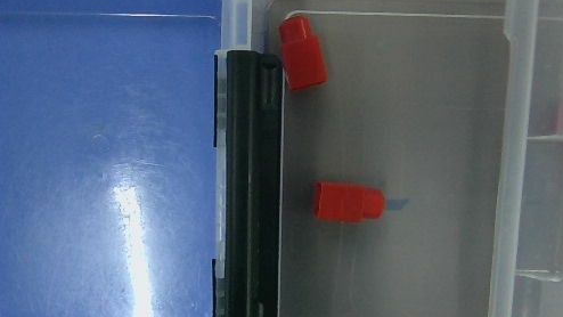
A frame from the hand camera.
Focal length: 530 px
To fit around the red block seen at <344, 202>, the fingers should spread 1.2 inches.
Measured along its longest side, the red block seen at <344, 202> is about 2.4 inches.
